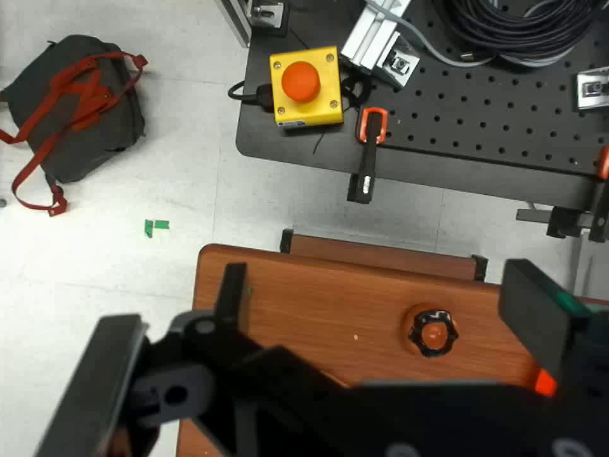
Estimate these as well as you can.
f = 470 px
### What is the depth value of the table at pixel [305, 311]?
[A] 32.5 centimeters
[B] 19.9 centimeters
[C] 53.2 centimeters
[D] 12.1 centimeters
[C] 53.2 centimeters

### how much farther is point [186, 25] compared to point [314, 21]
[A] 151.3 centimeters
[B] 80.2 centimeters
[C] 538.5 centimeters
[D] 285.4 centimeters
[B] 80.2 centimeters

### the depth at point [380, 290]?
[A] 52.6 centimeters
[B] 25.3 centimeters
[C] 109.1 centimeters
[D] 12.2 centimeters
[A] 52.6 centimeters

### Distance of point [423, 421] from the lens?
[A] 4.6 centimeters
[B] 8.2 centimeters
[B] 8.2 centimeters

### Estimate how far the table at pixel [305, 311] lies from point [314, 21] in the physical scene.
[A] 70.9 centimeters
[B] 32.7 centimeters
[B] 32.7 centimeters

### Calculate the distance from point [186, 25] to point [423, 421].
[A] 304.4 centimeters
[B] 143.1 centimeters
[B] 143.1 centimeters

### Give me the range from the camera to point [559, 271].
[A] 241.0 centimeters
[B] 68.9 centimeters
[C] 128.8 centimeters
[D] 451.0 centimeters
[C] 128.8 centimeters

